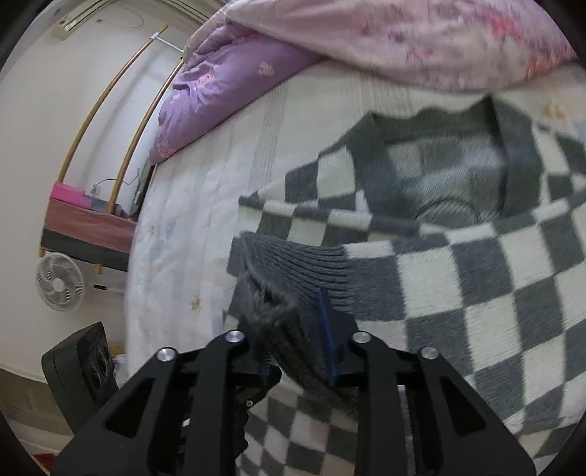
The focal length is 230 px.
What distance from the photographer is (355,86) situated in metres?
0.29

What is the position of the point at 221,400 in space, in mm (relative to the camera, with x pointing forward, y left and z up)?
(48, 19, -43)

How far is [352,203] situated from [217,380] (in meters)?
0.23

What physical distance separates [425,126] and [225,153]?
429 millimetres

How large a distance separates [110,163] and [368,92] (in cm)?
203.6

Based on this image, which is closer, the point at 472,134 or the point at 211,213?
the point at 472,134

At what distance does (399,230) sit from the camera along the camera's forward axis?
0.20 m

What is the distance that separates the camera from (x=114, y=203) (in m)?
1.18

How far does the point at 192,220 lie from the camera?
51.6 centimetres

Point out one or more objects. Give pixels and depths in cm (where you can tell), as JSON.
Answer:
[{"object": "low shelf", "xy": [88, 227]}, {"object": "purple pillow", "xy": [220, 92], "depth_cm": 46.0}, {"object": "white fan", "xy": [59, 282]}]

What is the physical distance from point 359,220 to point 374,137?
0.11 metres

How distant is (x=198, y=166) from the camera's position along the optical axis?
1.907ft

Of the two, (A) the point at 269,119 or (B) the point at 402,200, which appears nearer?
(B) the point at 402,200

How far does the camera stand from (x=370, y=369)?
0.197ft

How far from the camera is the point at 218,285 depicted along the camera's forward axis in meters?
0.39

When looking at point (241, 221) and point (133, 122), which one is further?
point (133, 122)

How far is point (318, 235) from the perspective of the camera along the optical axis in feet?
0.84

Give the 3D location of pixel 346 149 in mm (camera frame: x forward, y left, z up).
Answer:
(262, -68, 114)
